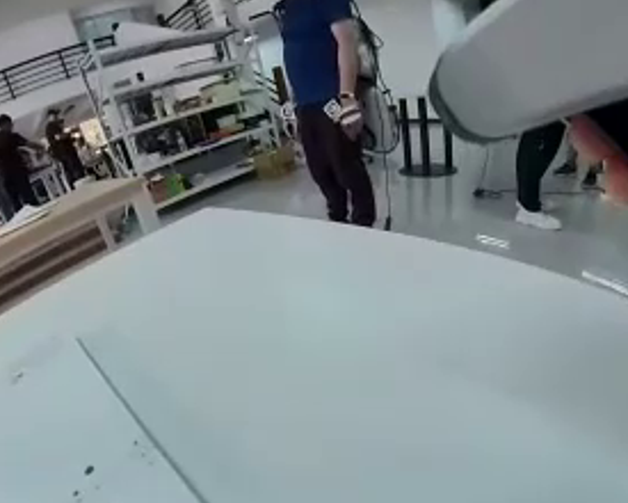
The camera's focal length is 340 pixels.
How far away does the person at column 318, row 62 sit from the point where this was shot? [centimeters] 175.8 centimetres
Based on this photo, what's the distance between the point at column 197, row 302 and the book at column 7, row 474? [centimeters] 18.6 centimetres
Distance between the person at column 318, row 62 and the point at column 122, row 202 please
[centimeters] 118.8 centimetres
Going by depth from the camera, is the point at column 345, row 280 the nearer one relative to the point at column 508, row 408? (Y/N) N
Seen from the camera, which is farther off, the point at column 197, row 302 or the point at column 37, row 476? The point at column 197, row 302
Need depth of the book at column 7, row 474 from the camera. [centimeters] 10.1 centimetres
